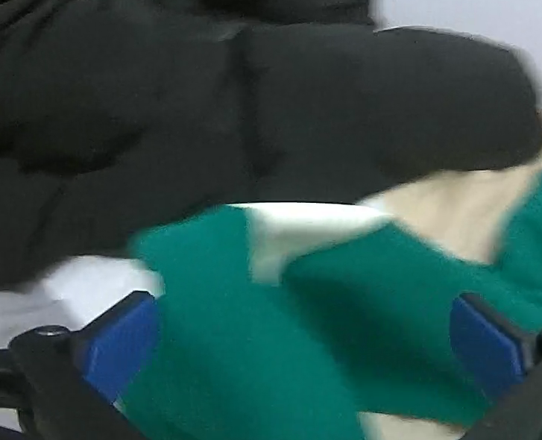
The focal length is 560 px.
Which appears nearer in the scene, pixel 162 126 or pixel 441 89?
pixel 162 126

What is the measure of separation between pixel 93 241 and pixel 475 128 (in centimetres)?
30.7

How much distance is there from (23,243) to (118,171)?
0.234 ft

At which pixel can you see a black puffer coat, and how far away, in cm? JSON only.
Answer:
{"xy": [129, 62], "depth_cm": 30.5}

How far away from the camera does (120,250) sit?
342mm

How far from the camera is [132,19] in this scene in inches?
12.41

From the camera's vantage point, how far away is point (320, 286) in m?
0.232

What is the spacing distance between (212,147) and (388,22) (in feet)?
4.430

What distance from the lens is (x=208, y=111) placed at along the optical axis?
32.9 centimetres

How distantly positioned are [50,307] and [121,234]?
2.48 inches

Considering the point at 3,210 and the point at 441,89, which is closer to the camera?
the point at 3,210

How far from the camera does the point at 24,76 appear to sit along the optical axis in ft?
0.901

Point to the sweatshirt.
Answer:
(278, 345)

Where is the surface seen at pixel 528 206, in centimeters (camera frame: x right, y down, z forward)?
(18.5, -0.8, 37.5)

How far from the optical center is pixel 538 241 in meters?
0.352

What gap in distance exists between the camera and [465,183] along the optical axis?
0.429 meters

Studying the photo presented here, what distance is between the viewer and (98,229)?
0.327 metres

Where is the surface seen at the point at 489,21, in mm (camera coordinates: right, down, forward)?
(594, -540, 1379)

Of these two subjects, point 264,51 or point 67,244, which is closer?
point 67,244
